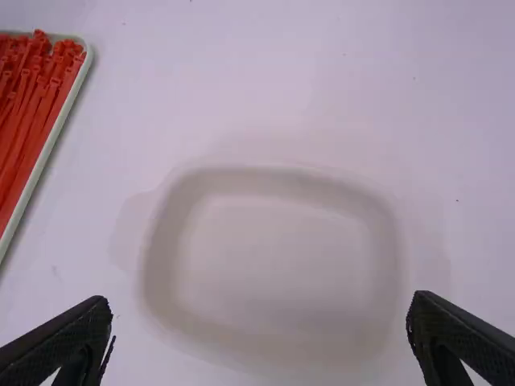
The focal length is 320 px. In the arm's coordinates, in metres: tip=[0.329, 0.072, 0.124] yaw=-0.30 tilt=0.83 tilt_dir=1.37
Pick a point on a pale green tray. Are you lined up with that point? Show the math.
Pale green tray: pixel (24, 199)
Where the gripper would land if lowered straight down: (283, 316)
Offset right in the image ≈ -0.239 m
Offset up in the image ≈ 0.104 m
Image right, in the arm's axes = (cos(yaw), sin(yaw)) = (cos(-0.30), sin(-0.30)) = (0.955, -0.296)
Image up, in the arm's axes = (-sin(yaw), cos(yaw)) = (0.296, 0.955)
Move = offset right × image right + offset up × image up = -0.239 × (0.955, -0.296) + 0.104 × (0.296, 0.955) = (-0.197, 0.170) m
Target = tip + move = (0.329, 0.072) + (-0.197, 0.170) = (0.132, 0.242) m
Length of the move = √((-0.197)² + 0.170²) = 0.260 m
Lined up (within 0.02 m)? 0.260 ≥ 0.02, so no
